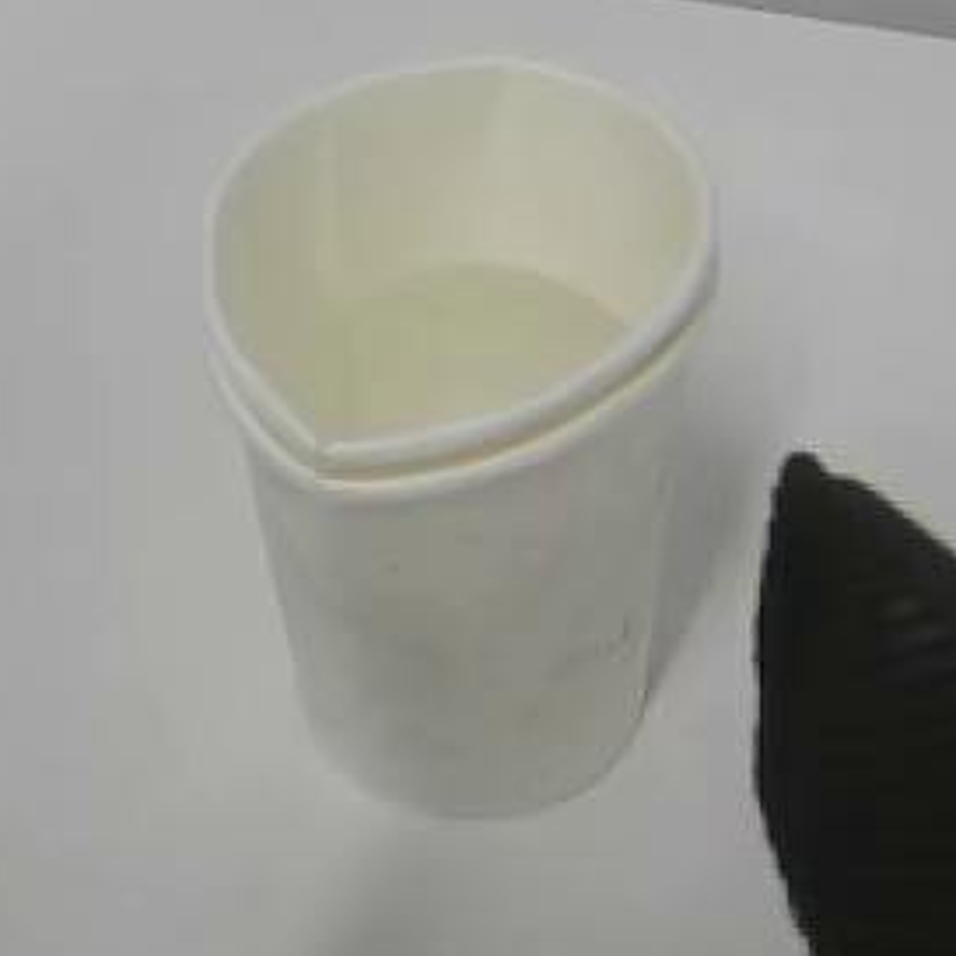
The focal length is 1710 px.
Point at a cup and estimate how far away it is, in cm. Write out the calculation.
Location: (460, 253)
Edges: (462, 61), (462, 814)
Size in the image = 814 − 61 = 753 px
True size ≈ 10.9 cm
Distance = focal length × true size ÷ size in the image = 1710 × 10.9 ÷ 753 = 24.8 cm
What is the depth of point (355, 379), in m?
0.269
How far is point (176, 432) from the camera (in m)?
0.321
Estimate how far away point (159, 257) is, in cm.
36.5
